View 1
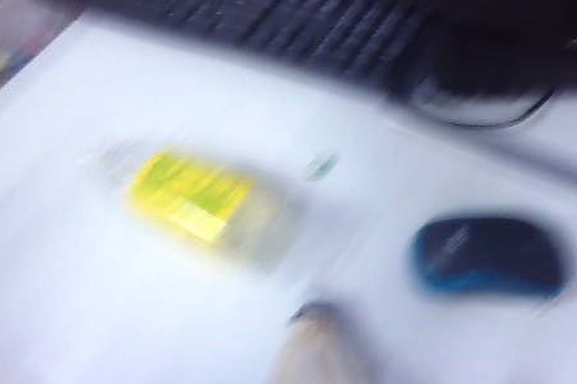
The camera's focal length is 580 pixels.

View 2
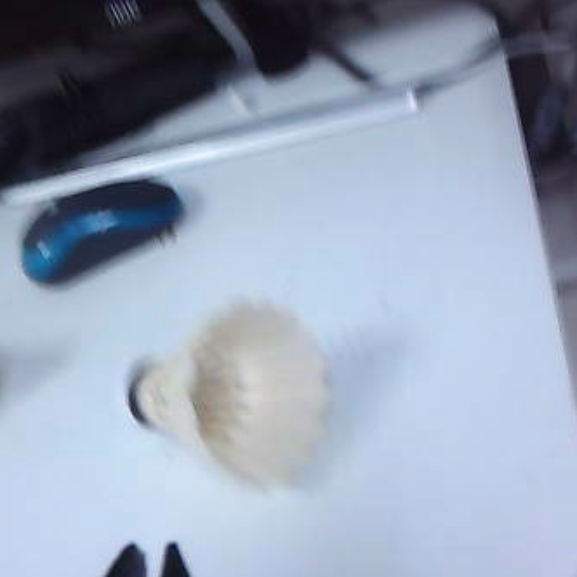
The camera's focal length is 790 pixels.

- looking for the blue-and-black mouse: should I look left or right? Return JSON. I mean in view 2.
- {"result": "left"}
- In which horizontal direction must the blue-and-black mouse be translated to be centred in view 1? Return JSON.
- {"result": "left"}
